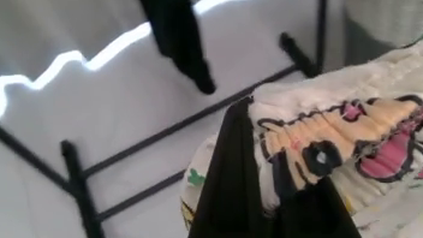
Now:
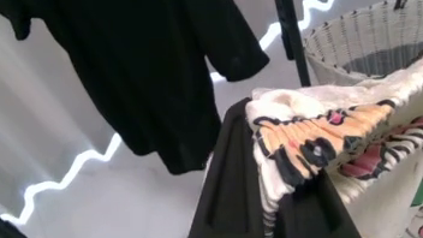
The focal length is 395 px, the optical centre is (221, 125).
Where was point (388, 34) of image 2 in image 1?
out of view
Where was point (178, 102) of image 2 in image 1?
out of view
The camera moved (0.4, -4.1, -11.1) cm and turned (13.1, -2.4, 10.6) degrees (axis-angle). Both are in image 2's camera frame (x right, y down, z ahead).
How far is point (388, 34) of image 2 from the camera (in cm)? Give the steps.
In image 1: out of view, so can't triangulate
Depth ≈ 100.0 cm
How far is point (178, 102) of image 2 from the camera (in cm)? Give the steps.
In image 1: out of view, so can't triangulate
Depth ≈ 70.3 cm
